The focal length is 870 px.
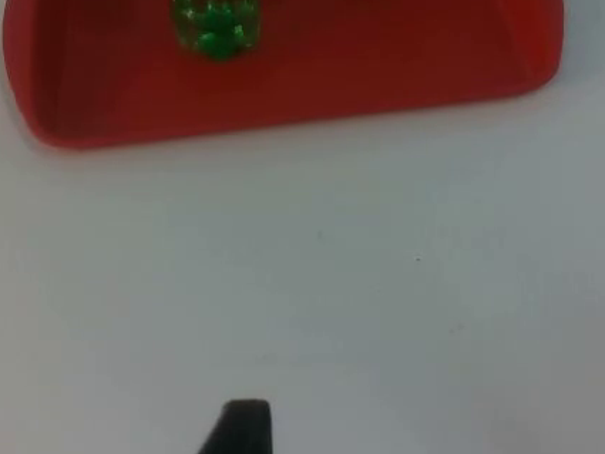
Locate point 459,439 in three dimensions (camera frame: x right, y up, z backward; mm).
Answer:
(76, -103, -427)

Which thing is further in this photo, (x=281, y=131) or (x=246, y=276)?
(x=281, y=131)

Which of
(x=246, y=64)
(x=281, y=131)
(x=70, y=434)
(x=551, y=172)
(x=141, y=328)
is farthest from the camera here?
(x=246, y=64)

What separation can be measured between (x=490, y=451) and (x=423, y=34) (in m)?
0.312

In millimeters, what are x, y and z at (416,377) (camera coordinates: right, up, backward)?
(58, -77, -449)

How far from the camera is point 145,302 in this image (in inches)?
19.24

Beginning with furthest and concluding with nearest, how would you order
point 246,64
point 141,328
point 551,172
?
point 246,64 → point 551,172 → point 141,328

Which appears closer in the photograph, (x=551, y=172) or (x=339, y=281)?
(x=339, y=281)

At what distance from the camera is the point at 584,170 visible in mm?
532

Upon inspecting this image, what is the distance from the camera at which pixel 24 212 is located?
21.12 inches

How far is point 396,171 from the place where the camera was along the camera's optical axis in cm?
54.1

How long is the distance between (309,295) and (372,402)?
7.4cm

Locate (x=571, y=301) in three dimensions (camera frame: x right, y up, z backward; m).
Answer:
(0.145, -0.040, -0.473)

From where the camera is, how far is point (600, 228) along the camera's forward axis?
503mm

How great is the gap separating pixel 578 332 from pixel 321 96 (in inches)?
9.04

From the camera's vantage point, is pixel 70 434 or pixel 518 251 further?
pixel 518 251

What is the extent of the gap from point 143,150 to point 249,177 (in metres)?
0.076

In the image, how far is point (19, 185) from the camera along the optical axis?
551mm

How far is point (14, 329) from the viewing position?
1.580 ft

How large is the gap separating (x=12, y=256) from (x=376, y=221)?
21.6cm

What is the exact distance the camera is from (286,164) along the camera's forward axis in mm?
550

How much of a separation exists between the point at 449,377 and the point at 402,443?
0.144 feet

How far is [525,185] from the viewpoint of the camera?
52.7cm
